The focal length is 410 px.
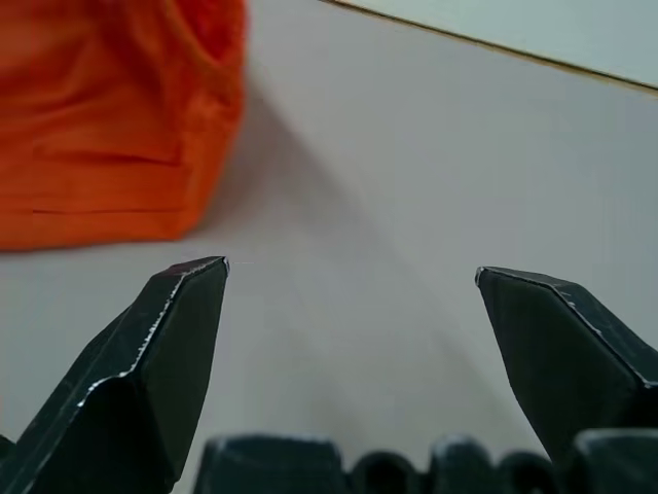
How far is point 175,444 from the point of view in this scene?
0.066 m

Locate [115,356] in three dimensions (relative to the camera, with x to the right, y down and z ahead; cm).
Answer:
(-3.0, 1.6, 5.9)

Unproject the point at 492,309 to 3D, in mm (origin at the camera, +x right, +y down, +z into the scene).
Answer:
(41, 15, 97)

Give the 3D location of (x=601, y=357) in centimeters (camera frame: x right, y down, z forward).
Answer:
(4.3, 1.7, 6.2)

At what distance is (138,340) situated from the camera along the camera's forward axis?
0.061 m

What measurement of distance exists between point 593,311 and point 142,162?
0.800ft

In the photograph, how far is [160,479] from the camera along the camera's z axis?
0.066m

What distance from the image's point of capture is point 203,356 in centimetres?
8.1

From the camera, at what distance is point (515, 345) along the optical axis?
85 millimetres

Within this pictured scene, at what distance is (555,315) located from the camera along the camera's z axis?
0.072 m

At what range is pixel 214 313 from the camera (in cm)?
9.0

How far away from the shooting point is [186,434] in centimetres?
7.0

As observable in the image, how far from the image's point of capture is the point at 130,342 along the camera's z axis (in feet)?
0.199
